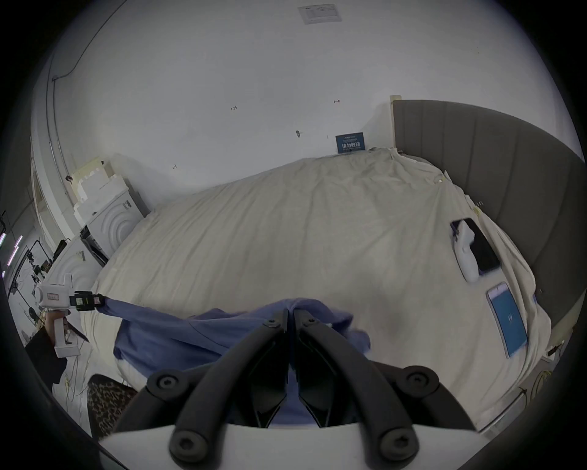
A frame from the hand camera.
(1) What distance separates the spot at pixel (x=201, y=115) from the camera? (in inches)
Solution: I'd estimate 33.8 in.
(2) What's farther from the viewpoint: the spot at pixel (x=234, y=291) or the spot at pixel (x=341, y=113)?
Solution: The spot at pixel (x=341, y=113) is deeper.
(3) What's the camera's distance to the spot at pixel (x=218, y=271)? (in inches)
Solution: I'd estimate 16.9 in.
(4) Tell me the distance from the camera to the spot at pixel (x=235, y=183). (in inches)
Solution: Its depth is about 39.7 in.
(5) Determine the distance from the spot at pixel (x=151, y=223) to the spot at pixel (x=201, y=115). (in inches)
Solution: My estimate is 31.5 in.
